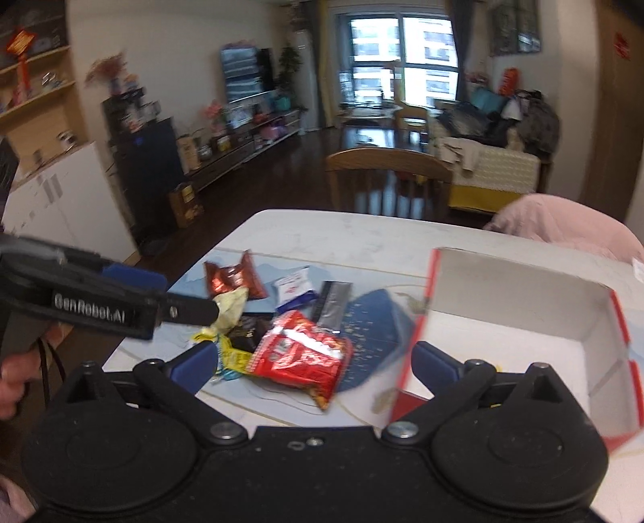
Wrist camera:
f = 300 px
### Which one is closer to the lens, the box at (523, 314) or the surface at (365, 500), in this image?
The surface at (365, 500) is in front.

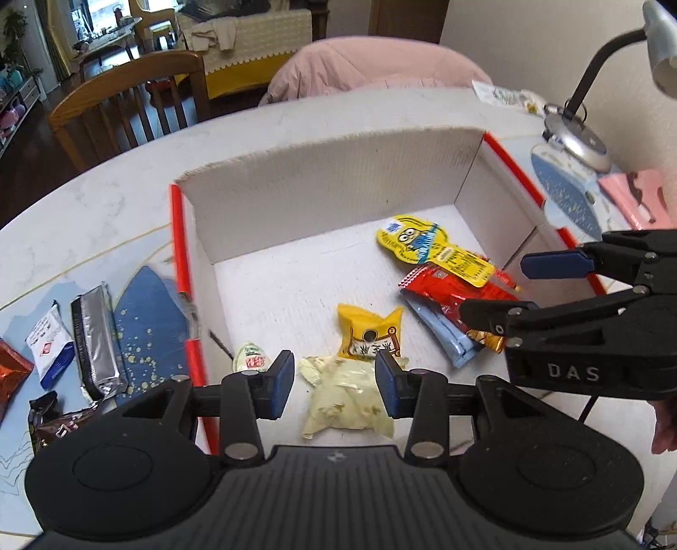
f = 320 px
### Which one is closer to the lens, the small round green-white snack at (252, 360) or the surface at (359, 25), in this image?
The small round green-white snack at (252, 360) is in front.

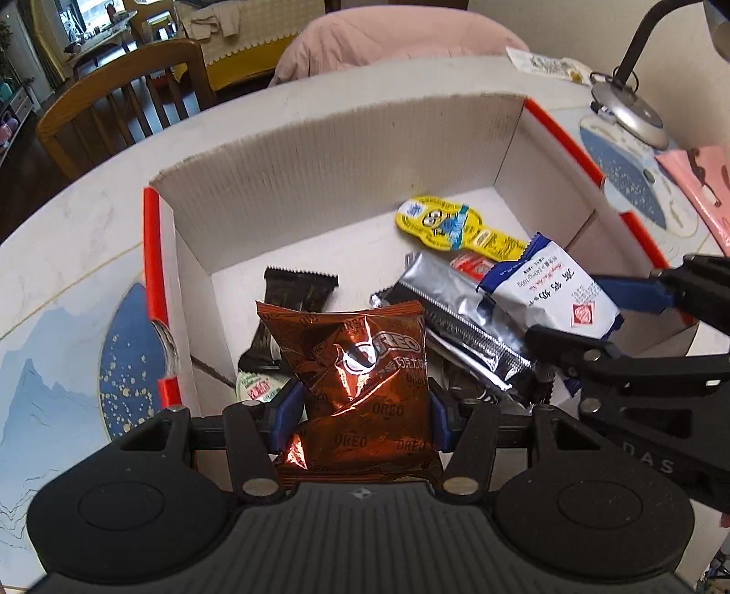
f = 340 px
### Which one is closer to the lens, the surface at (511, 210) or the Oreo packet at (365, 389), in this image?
The Oreo packet at (365, 389) is in front.

